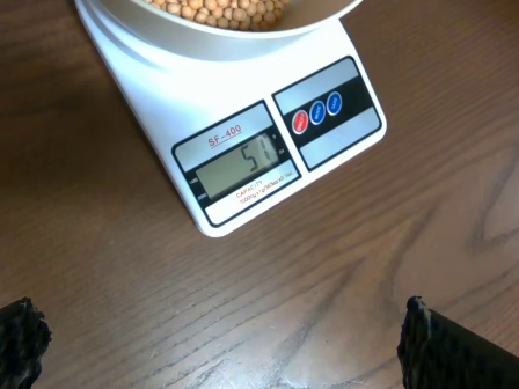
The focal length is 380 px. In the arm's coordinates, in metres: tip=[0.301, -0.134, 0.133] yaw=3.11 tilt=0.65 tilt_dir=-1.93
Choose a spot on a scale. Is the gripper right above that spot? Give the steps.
Scale: at (255, 123)
Where the gripper would land: (170, 283)
Gap right in the picture ≈ 0.046 m
Gap up in the picture ≈ 0.098 m
Picture right, in the arm's axes = (cos(yaw), sin(yaw)) = (cos(3.11), sin(3.11)) = (-1.000, 0.032)
Picture up, in the arm's axes = (-sin(yaw), cos(yaw)) = (-0.032, -1.000)
Move = gap right × picture right + gap up × picture up = 0.046 × (-1.000, 0.032) + 0.098 × (-0.032, -1.000) = (-0.049, -0.097) m
New position = tip + move = (0.301, -0.134) + (-0.049, -0.097) = (0.252, -0.231) m
Length of the move = √((-0.049)² + (-0.097)²) = 0.109 m
Lined up (within 0.02 m)? 0.109 ≥ 0.02, so no
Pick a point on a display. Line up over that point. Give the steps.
Display: at (250, 159)
Where the gripper would land: (170, 283)
Gap right in the picture ≈ 0.044 m
Gap up in the picture ≈ 0.075 m
Picture right, in the arm's axes = (cos(yaw), sin(yaw)) = (cos(3.11), sin(3.11)) = (-1.000, 0.032)
Picture up, in the arm's axes = (-sin(yaw), cos(yaw)) = (-0.032, -1.000)
Move = gap right × picture right + gap up × picture up = 0.044 × (-1.000, 0.032) + 0.075 × (-0.032, -1.000) = (-0.046, -0.074) m
New position = tip + move = (0.301, -0.134) + (-0.046, -0.074) = (0.255, -0.208) m
Length of the move = √((-0.046)² + (-0.074)²) = 0.087 m
Lined up already (within 0.02 m)? 0.087 ≥ 0.02, so no
